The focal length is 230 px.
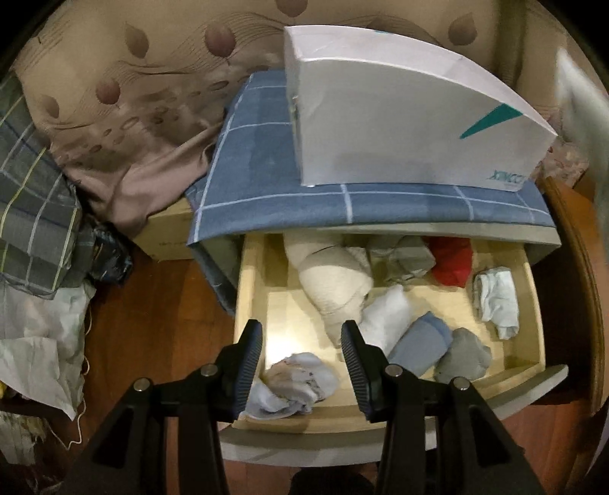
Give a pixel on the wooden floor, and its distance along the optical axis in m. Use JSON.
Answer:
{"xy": [152, 324], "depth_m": 0.598}

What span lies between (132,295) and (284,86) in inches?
29.64

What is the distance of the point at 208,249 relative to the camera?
220 millimetres

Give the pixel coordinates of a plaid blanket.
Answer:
[26, 198]

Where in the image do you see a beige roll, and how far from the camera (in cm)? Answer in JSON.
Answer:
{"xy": [334, 285], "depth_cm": 24.7}

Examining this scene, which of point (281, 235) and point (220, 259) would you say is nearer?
point (220, 259)

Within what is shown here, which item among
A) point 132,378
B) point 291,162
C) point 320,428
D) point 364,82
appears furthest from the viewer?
point 132,378

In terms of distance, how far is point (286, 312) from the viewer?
0.972ft

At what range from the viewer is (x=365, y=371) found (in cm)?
7.7

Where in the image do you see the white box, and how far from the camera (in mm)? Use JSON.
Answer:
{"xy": [399, 125], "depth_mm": 144}

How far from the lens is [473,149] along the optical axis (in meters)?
0.156

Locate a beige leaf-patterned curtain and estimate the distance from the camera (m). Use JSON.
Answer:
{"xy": [133, 95], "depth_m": 0.309}

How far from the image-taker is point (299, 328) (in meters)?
0.287

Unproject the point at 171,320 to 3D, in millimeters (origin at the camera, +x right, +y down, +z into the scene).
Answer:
(-383, 174, 604)

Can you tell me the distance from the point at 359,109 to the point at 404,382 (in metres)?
0.160

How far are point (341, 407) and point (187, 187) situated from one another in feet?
1.724

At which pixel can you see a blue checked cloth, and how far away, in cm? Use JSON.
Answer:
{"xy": [266, 182], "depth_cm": 20.4}

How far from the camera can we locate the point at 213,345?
0.573 m

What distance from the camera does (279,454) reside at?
13.4cm

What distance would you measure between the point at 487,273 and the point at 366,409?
0.338m

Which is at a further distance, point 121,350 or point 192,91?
point 121,350

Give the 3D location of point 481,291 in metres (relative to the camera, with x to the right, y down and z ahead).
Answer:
(0.274, 0.046, 0.277)

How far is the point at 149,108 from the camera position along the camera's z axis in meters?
0.356
